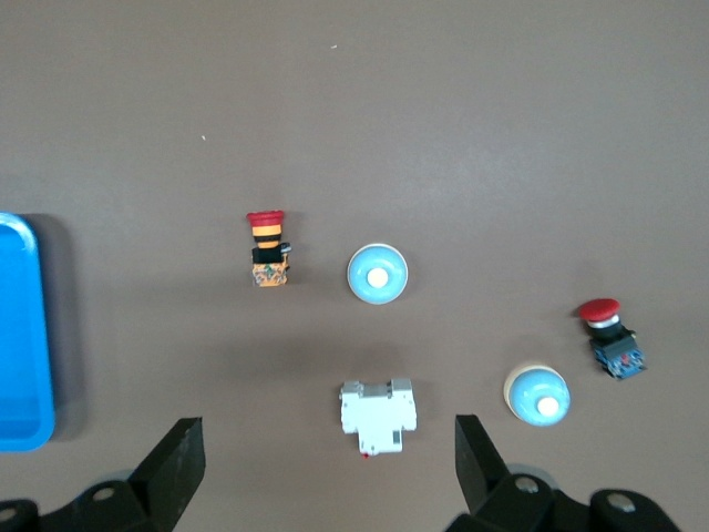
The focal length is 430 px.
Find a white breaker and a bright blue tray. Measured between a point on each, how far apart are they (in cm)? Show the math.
White breaker: at (380, 417), depth: about 44.3 cm
Bright blue tray: at (22, 334), depth: about 48.5 cm
Difference across the image: about 41.4 cm
Depth difference = 48.5 - 44.3 = 4.2 cm
Straight-line distance = sqrt(difference across the image^2 + depth difference^2) = sqrt(41.4^2 + 4.2^2) = 41.6 cm
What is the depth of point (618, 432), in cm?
46.8
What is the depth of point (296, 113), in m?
0.448
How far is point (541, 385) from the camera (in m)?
0.434
